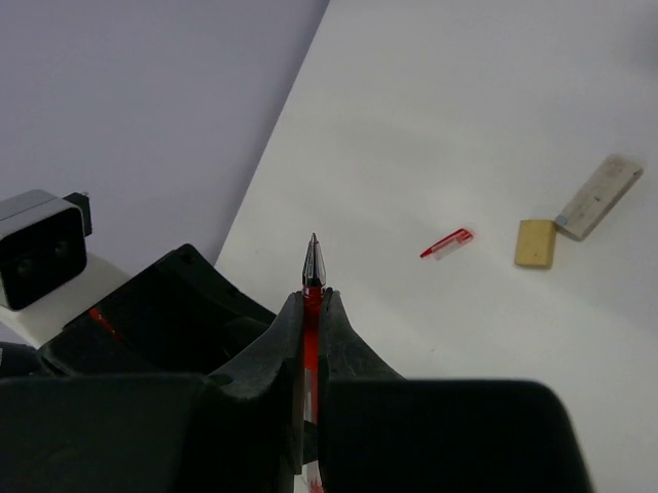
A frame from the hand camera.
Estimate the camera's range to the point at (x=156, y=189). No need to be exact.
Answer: 24 in
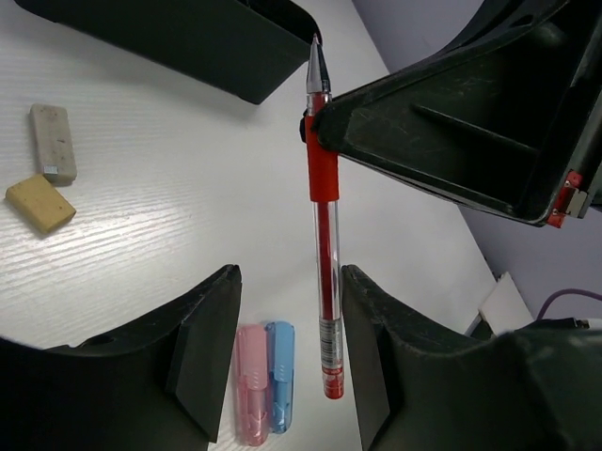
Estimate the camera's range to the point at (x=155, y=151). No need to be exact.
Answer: 12 in
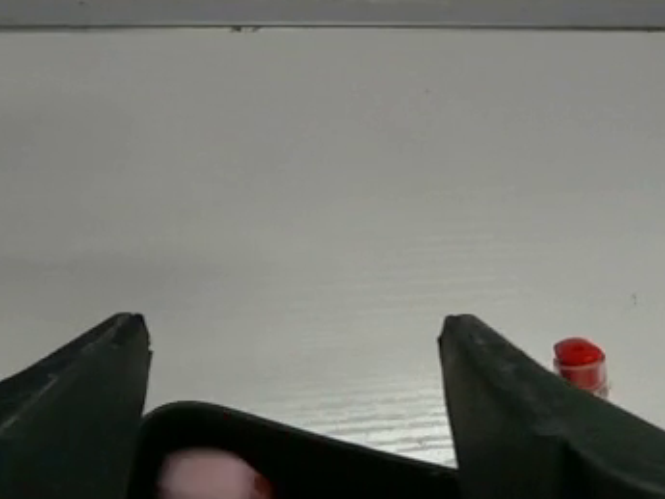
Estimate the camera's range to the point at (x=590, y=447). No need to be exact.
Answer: 3 in
